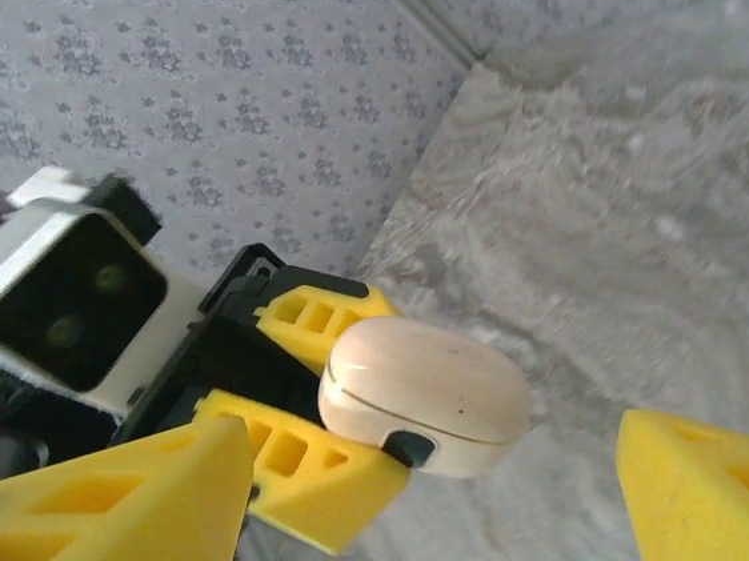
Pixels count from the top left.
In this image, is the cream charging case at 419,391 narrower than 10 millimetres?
No.
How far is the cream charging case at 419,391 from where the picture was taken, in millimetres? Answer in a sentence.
The camera is separated from the cream charging case at 419,391 by 126 millimetres.
